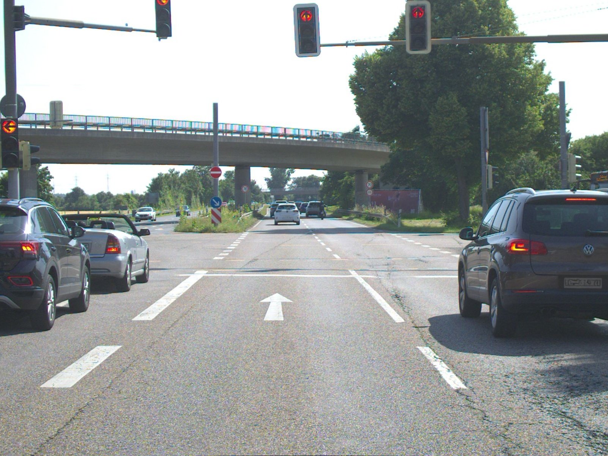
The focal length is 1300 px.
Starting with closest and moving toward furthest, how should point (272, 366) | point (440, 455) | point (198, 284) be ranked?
1. point (440, 455)
2. point (272, 366)
3. point (198, 284)

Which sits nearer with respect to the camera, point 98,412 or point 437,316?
point 98,412

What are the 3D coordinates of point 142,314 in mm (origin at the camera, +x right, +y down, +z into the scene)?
(-2168, 1148, 17462)

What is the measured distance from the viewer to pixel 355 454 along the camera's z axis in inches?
311

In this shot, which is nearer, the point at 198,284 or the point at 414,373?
the point at 414,373

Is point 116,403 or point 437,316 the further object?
point 437,316

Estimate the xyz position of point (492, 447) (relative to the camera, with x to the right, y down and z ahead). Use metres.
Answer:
(1.17, 1.36, 8.12)

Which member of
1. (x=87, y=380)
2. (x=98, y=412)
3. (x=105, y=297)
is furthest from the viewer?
(x=105, y=297)

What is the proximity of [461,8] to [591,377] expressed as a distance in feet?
215

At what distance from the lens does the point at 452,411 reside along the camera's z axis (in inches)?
372

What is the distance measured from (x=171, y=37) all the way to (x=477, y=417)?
2446 centimetres

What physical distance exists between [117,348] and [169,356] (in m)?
0.90

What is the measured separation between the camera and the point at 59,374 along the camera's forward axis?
11308 mm

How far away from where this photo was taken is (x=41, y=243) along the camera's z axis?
48.5 feet

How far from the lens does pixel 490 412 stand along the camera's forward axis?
943cm

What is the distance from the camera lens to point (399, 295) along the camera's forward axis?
21363mm

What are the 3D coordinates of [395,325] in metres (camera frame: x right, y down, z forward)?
(1.12, 1.18, 16.00)

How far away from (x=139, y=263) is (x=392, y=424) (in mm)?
13756

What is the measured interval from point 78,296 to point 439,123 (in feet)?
199

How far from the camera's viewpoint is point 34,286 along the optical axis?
14629mm

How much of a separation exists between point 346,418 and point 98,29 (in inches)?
918

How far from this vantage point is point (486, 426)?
28.9 ft

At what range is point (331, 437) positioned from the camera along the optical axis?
27.7ft
